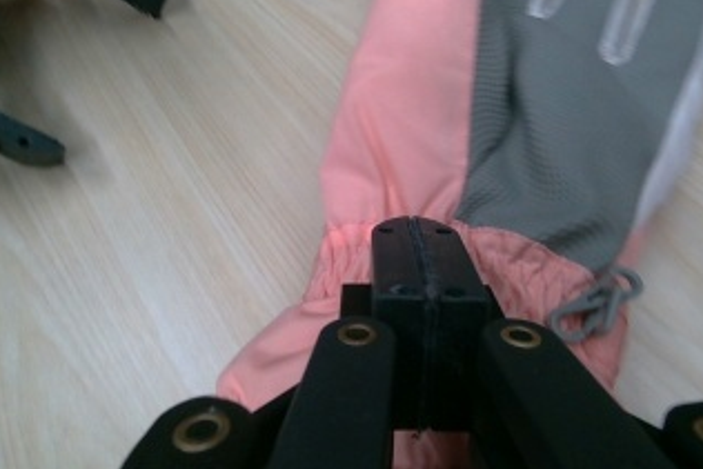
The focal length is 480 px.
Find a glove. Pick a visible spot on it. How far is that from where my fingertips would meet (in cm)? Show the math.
Where the fingertips would meet: pixel (399, 256), depth: about 11.2 cm
Glove: pixel (521, 103), depth: about 16.1 cm
Ahead = object depth - fingertip depth = 16.1 - 11.2 = 4.9 cm
Right of the fingertips: about 4.5 cm
Down from the fingertips: about -4.8 cm
Total distance = sqrt(ahead^2 + right^2 + down^2) = sqrt(4.9^2 + 4.5^2 + (-4.8)^2) = 8.2 cm
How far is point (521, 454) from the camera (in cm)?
5.7
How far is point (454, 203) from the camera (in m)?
0.15
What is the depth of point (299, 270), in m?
0.16
